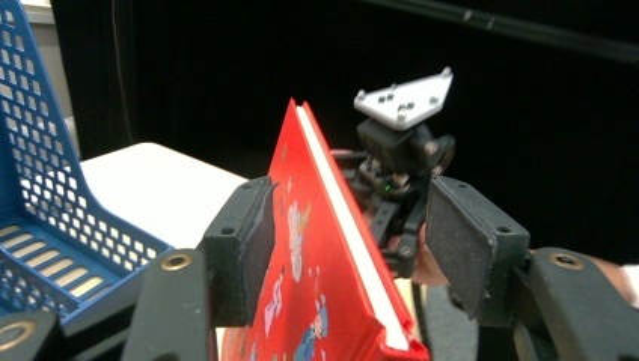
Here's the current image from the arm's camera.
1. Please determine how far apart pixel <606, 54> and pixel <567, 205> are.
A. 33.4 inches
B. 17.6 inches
B.
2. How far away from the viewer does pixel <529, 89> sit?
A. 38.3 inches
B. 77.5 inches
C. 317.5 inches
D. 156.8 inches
A.
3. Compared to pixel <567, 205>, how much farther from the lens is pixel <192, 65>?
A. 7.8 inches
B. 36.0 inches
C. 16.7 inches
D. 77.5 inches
C.
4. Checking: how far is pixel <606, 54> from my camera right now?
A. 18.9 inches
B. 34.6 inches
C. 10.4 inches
B.
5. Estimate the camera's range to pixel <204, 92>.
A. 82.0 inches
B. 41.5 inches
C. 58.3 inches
C.
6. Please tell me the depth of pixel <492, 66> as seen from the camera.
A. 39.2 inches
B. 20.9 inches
A.
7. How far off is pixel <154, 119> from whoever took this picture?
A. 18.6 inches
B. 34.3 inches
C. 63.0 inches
C.
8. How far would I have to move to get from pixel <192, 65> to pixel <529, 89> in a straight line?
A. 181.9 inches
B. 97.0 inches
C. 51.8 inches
C.
